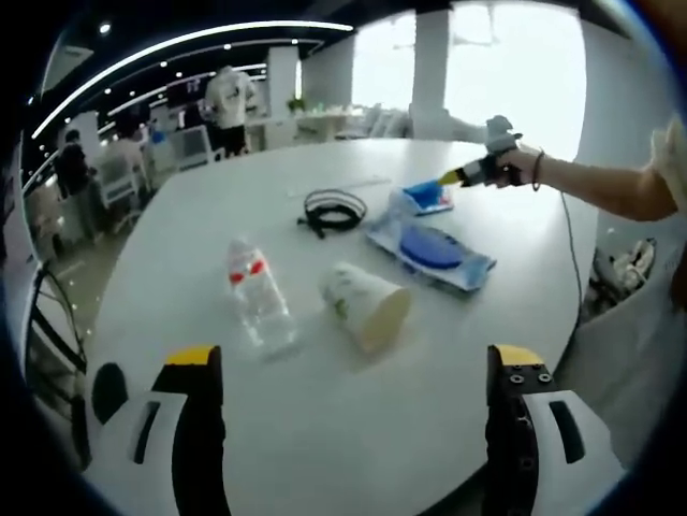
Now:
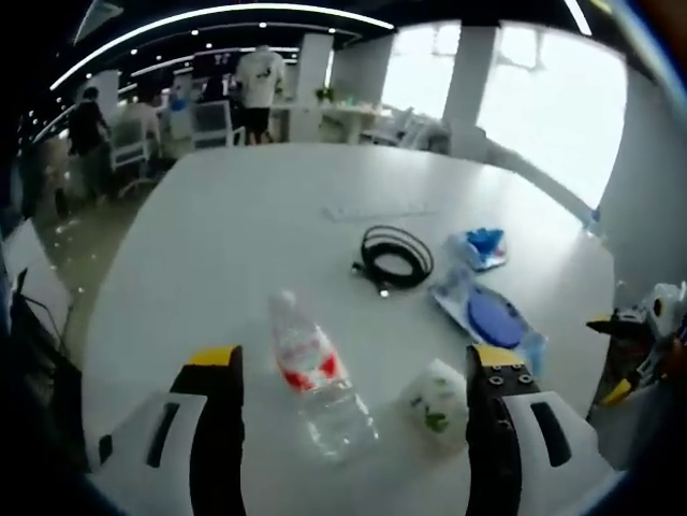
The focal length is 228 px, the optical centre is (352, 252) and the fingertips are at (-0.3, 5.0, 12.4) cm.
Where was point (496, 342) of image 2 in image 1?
[428, 261]
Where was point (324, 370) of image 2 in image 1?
[253, 269]
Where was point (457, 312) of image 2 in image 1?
[389, 242]
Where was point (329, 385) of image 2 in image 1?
[257, 281]
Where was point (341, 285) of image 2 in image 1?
[289, 237]
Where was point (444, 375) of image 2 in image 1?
[345, 269]
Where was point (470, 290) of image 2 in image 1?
[404, 227]
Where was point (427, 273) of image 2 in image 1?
[361, 218]
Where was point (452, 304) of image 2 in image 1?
[384, 238]
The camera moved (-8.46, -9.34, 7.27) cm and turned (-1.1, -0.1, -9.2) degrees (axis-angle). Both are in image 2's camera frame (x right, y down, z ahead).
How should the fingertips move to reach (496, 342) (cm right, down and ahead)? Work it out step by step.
Same point in image 1: (428, 261)
Lens distortion: too large to triangulate
Estimated depth ≈ 24.0 cm
Right of the camera ≈ 19.0 cm
Down from the camera ≈ 11.8 cm
From the fingertips = (right, down, depth) − fingertips = (19.0, 11.8, 24.0) − (-0.3, 5.0, 12.4) = (19.3, 6.8, 11.6) cm
Between the fingers? no
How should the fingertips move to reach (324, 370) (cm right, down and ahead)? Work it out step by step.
Same point in image 1: (253, 269)
Lens distortion: too large to triangulate
Estimated depth ≈ 15.7 cm
Right of the camera ≈ -2.1 cm
Down from the camera ≈ 9.0 cm
From the fingertips = (right, down, depth) − fingertips = (-2.1, 9.0, 15.7) − (-0.3, 5.0, 12.4) = (-1.8, 4.0, 3.3) cm
Between the fingers? no
